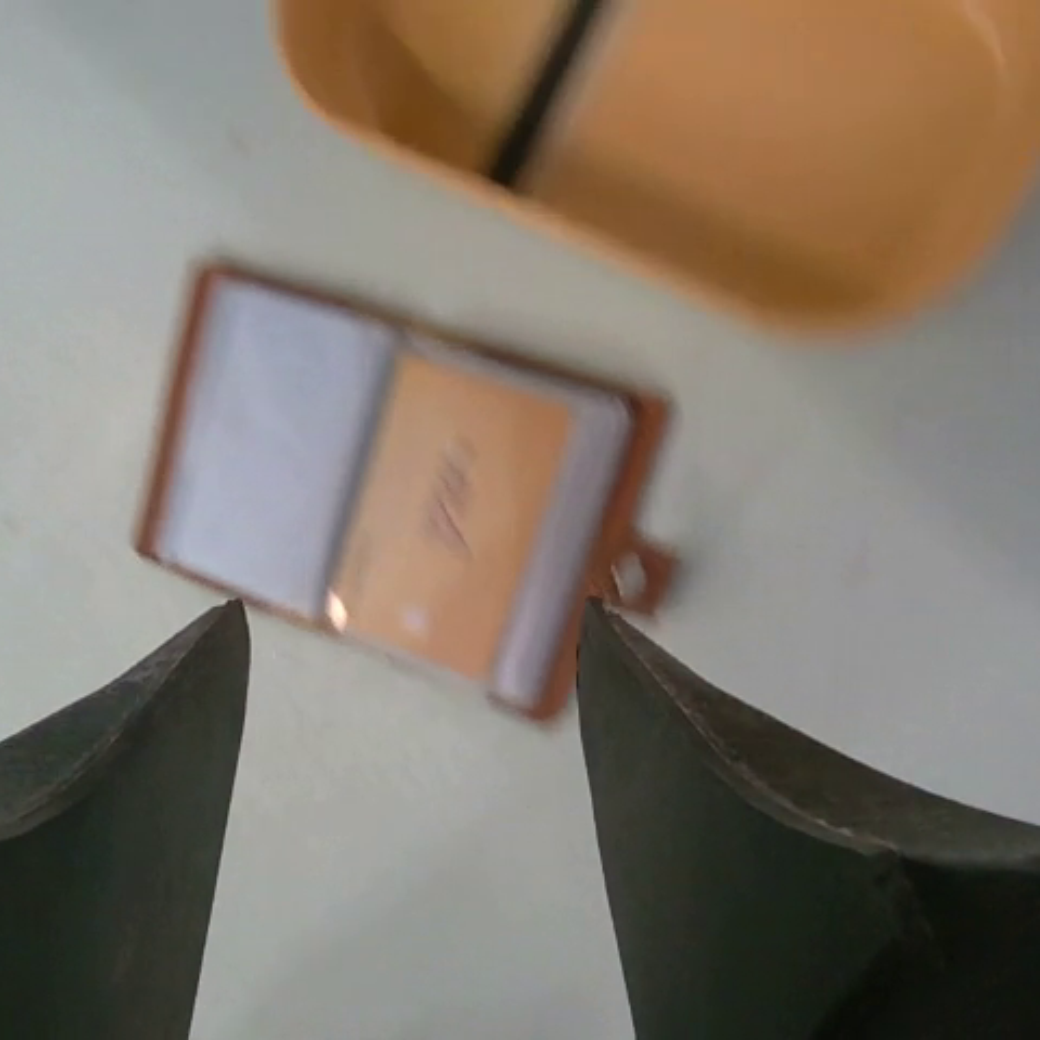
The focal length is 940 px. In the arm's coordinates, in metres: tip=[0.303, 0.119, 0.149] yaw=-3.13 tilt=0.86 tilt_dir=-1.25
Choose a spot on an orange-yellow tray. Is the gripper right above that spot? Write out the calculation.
Orange-yellow tray: at (791, 150)
Spot straight below the gripper: (554, 546)
Gap right in the picture: about 0.060 m
Gap up in the picture: about 0.106 m
Picture right, in the arm's axes = (cos(yaw), sin(yaw)) = (cos(-3.13), sin(-3.13)) = (-1.000, -0.012)
Picture up, in the arm's axes = (-sin(yaw), cos(yaw)) = (0.012, -1.000)
Move = gap right * picture right + gap up * picture up = 0.060 * (-1.000, -0.012) + 0.106 * (0.012, -1.000) = (-0.059, -0.107) m
Goal = tip + move = (0.303, 0.119) + (-0.059, -0.107) = (0.244, 0.012) m
Distance to move = sqrt((-0.059)^2 + (-0.107)^2) = 0.122 m
Lined up (within 0.02 m)? 0.122 >= 0.02, so no
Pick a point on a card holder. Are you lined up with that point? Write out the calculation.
Card holder: at (401, 471)
Spot straight below the gripper: (554, 546)
Gap right in the picture: about -0.046 m
Gap up in the picture: about 0.021 m
Picture right, in the arm's axes = (cos(yaw), sin(yaw)) = (cos(-3.13), sin(-3.13)) = (-1.000, -0.012)
Picture up, in the arm's axes = (-sin(yaw), cos(yaw)) = (0.012, -1.000)
Move = gap right * picture right + gap up * picture up = -0.046 * (-1.000, -0.012) + 0.021 * (0.012, -1.000) = (0.046, -0.020) m
Goal = tip + move = (0.303, 0.119) + (0.046, -0.020) = (0.349, 0.099) m
Distance to move = sqrt(0.046^2 + (-0.020)^2) = 0.050 m
Lined up (within 0.02 m)? 0.050 >= 0.02, so no
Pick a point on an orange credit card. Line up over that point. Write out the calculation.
Orange credit card: at (471, 434)
Spot straight below the gripper: (554, 546)
Gap right in the picture: about -0.025 m
Gap up in the picture: about 0.031 m
Picture right, in the arm's axes = (cos(yaw), sin(yaw)) = (cos(-3.13), sin(-3.13)) = (-1.000, -0.012)
Picture up, in the arm's axes = (-sin(yaw), cos(yaw)) = (0.012, -1.000)
Move = gap right * picture right + gap up * picture up = -0.025 * (-1.000, -0.012) + 0.031 * (0.012, -1.000) = (0.025, -0.031) m
Goal = tip + move = (0.303, 0.119) + (0.025, -0.031) = (0.328, 0.088) m
Distance to move = sqrt(0.025^2 + (-0.031)^2) = 0.040 m
Lined up already (within 0.02 m)? 0.040 >= 0.02, so no
